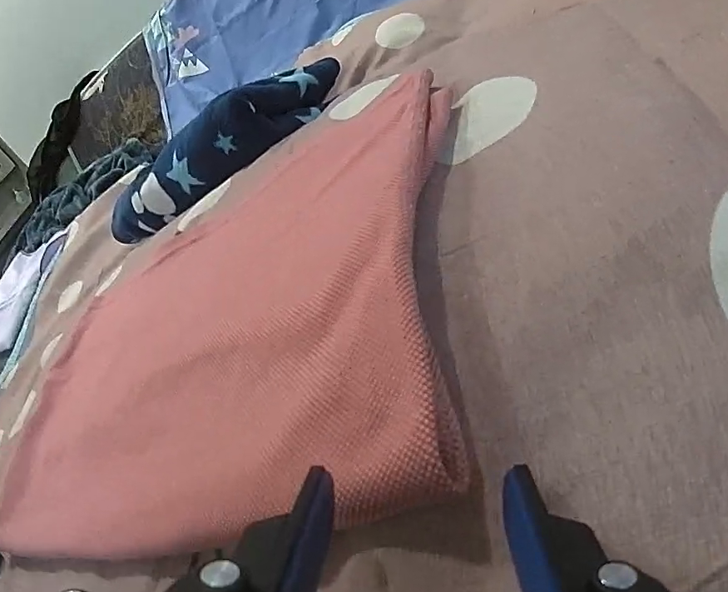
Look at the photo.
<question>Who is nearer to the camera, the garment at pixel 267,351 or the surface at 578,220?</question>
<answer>The surface at 578,220.</answer>
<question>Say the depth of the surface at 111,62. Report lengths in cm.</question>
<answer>Approx. 129.1 centimeters.</answer>
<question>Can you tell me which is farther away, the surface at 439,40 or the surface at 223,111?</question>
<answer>The surface at 439,40.</answer>
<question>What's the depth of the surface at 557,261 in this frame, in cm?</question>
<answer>Approx. 14.6 centimeters.</answer>
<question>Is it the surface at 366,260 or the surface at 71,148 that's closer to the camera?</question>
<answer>The surface at 366,260.</answer>
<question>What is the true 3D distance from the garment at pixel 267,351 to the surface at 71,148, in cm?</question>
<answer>Approx. 164.8 centimeters.</answer>
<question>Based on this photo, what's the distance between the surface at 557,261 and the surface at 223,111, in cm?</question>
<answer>Approx. 43.9 centimeters.</answer>
